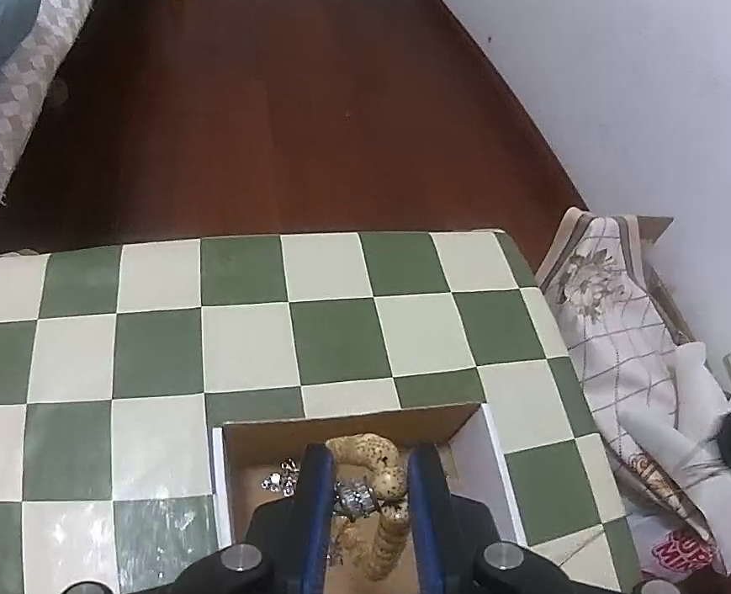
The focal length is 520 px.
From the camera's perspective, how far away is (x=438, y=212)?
1210mm

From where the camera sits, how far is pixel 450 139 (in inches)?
55.19

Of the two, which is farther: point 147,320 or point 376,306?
point 376,306

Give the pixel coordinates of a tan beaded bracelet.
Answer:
(384, 512)

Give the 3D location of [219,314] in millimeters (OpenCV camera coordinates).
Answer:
(-123, 14, 424)

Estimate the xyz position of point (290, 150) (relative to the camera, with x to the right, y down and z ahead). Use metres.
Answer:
(-0.186, -0.367, 1.244)

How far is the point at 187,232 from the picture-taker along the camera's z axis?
103.5 cm

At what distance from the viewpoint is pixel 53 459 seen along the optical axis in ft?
1.056

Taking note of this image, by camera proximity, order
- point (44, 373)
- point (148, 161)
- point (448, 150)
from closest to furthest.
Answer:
point (44, 373) < point (148, 161) < point (448, 150)

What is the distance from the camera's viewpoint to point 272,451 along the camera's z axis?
1.116 feet

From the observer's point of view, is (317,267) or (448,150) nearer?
(317,267)

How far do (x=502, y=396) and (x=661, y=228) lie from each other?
651mm

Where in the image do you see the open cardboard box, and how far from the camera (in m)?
[219, 492], 0.272 m

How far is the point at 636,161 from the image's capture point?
1.015 m

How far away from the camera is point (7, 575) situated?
26.2 centimetres

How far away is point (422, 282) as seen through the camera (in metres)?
0.484

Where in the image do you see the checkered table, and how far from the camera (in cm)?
(162, 357), 39.0 cm

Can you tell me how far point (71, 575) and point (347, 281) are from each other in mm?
337

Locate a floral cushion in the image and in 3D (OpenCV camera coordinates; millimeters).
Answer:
[616,324], at (427, 43, 806)

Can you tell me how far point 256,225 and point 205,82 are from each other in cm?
60.2

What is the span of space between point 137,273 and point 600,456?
44.4cm
